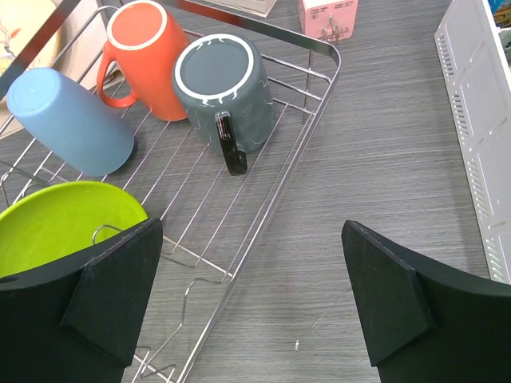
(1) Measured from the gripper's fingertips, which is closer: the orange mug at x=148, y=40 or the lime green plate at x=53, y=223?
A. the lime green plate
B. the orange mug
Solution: A
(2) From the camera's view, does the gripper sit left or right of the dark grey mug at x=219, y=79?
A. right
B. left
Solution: A
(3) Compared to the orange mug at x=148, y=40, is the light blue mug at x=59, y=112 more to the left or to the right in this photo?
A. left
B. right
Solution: A
